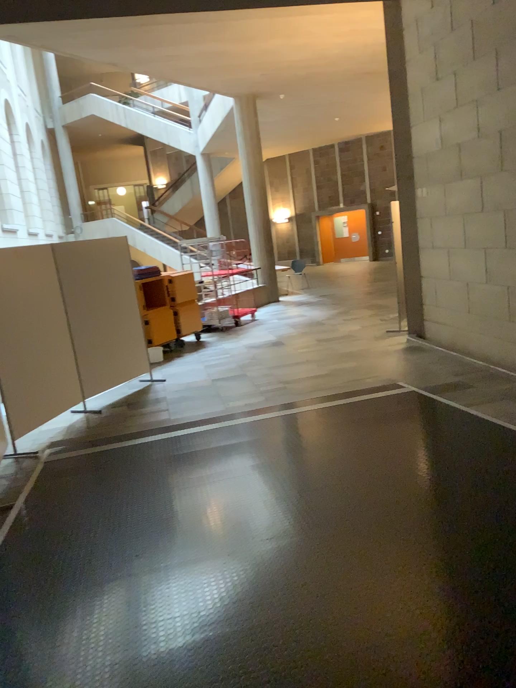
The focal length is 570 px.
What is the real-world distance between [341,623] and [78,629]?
1125mm

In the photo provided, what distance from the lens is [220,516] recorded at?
3.34 metres

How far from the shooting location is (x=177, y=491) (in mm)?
3807

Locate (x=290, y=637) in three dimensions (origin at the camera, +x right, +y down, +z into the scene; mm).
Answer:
(120, 1133, 2191)

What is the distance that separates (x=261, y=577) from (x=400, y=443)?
74.4 inches

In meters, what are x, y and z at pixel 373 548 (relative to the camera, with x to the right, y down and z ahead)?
(0.55, 1.00, 2.75)

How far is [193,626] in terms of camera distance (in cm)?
234

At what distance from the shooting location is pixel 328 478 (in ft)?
12.1

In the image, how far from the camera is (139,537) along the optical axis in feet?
10.6

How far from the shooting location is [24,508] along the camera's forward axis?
4086 millimetres

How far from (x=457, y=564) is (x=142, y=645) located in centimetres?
139

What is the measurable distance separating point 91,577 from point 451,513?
73.8 inches

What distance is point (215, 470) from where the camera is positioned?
4105 millimetres

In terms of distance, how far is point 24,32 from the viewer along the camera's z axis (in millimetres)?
3273

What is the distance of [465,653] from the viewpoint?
6.55 ft

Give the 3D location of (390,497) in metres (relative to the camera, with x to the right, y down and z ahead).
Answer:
(0.75, 0.89, 3.29)
